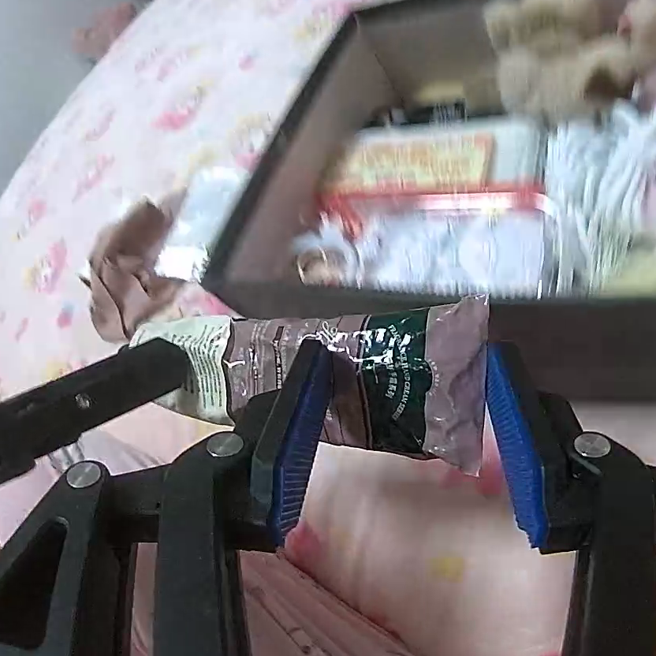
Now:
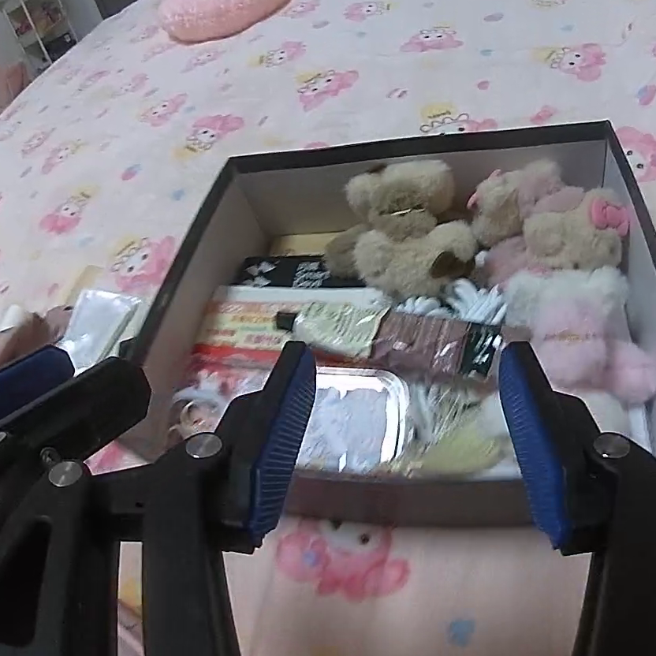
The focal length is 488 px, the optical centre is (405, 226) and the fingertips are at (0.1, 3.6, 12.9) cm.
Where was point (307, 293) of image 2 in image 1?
[444, 129]
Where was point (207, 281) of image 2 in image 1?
[332, 126]
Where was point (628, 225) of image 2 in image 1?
out of view
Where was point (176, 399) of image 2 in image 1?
[295, 245]
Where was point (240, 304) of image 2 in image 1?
[369, 148]
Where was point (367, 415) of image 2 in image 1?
[518, 250]
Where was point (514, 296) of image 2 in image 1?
out of view
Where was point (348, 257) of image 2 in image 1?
[488, 88]
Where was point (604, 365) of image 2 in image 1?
out of view
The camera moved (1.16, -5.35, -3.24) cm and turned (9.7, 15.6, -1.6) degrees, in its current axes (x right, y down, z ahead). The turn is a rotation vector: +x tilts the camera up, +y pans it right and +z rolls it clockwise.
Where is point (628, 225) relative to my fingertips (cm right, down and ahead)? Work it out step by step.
Match in image 1: out of view, so can't triangulate
Depth by eye: about 28.5 cm
Right of the camera: about 14.0 cm
Down from the camera: about 0.0 cm
Offset = (right, down, depth) - fingertips = (14.0, 0.0, 28.5) - (0.1, 3.6, 12.9) = (13.9, -3.6, 15.6) cm
If I closed now, would that point be between the fingertips? no
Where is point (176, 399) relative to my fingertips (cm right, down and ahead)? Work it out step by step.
Match in image 1: (295, 245)
Lens distortion: too large to triangulate
Depth by eye: about 26.0 cm
Right of the camera: about -14.0 cm
Down from the camera: about 10.5 cm
Offset = (right, down, depth) - fingertips = (-14.0, 10.5, 26.0) - (0.1, 3.6, 12.9) = (-14.1, 6.9, 13.1) cm
If I closed now, would that point be between the fingertips? no
